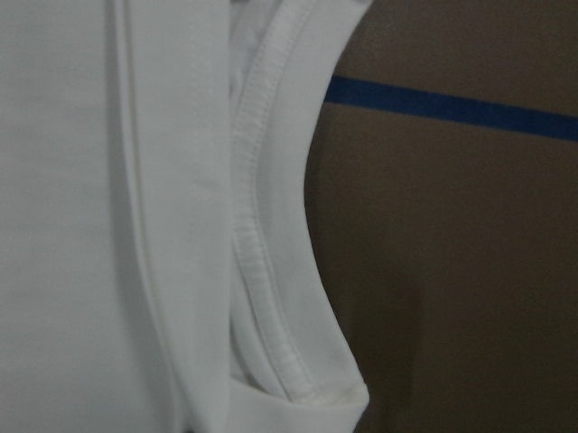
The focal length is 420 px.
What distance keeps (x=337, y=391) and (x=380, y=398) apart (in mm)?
19

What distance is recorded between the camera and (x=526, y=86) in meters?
0.169

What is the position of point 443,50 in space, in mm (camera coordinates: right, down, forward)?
(59, -64, 161)

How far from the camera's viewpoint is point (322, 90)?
0.150 metres

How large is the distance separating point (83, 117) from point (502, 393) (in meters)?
0.191

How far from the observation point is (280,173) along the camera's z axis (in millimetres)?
149

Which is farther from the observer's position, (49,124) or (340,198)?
(340,198)

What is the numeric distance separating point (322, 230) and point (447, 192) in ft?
0.172

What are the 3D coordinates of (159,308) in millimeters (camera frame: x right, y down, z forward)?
(-44, 32, 141)

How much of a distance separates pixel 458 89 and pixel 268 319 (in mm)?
114

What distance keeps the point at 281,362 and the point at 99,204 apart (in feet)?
0.272

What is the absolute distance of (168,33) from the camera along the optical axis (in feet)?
0.448

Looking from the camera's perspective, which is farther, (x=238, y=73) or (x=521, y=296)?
(x=521, y=296)

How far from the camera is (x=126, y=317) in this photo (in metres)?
0.139

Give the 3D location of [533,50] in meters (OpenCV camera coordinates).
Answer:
(0.099, -0.067, 0.169)

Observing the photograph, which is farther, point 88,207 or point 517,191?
point 517,191

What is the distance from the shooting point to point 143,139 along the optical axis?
0.137 meters

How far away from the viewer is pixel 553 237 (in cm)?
17.4

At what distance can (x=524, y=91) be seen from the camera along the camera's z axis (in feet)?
0.553

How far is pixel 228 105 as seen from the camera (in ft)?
0.469

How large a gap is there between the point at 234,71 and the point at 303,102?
0.026 metres
